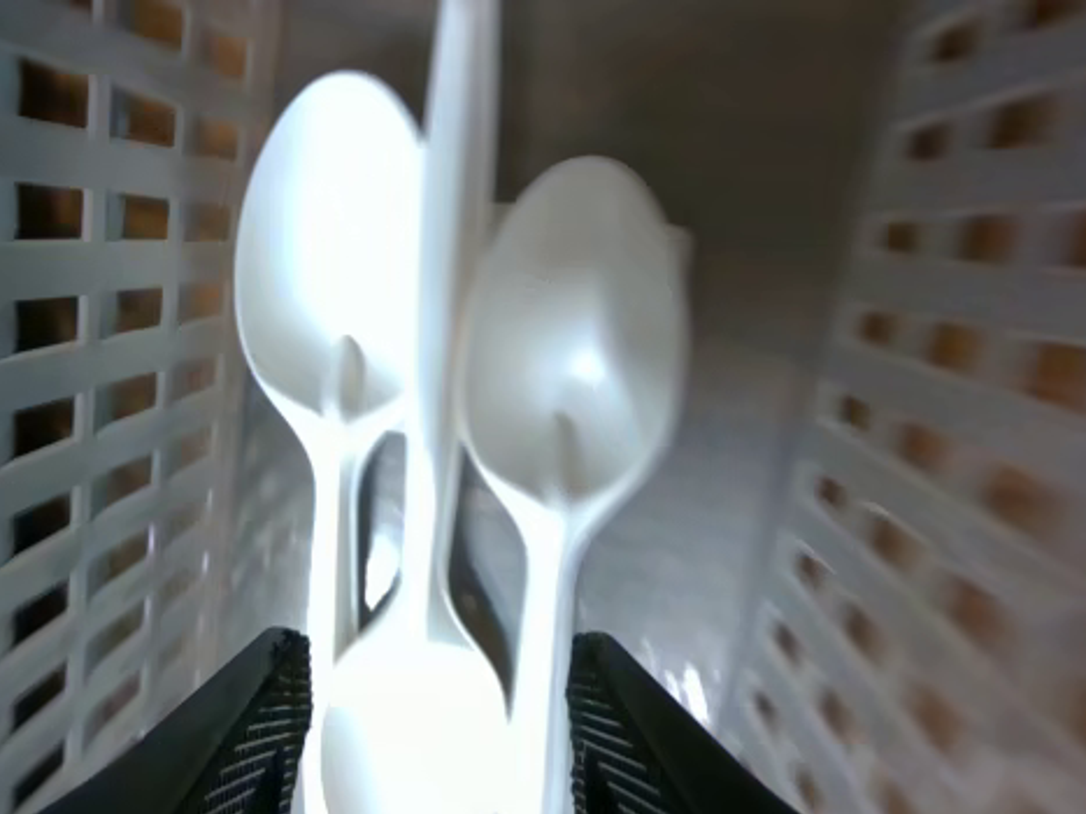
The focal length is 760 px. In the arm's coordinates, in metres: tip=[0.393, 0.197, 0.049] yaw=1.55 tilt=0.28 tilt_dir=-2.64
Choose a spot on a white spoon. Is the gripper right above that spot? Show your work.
White spoon: pixel (412, 722)
Spot straight below the gripper: (476, 540)
Offset right in the image ~ -0.011 m
Offset up in the image ~ -0.035 m
Image right, in the arm's axes = (cos(yaw), sin(yaw)) = (cos(1.55), sin(1.55)) = (0.021, 1.000)
Image up, in the arm's axes = (-sin(yaw), cos(yaw)) = (-1.000, 0.021)
Move = offset right * image right + offset up * image up = -0.011 * (0.021, 1.000) + (-0.035) * (-1.000, 0.021) = (0.035, -0.012) m
New position = tip + move = (0.393, 0.197) + (0.035, -0.012) = (0.428, 0.185) m
Length of the move = sqrt(0.035**2 + (-0.012)**2) = 0.037 m
Lined up (within 0.02 m)? 0.037 >= 0.02, so no
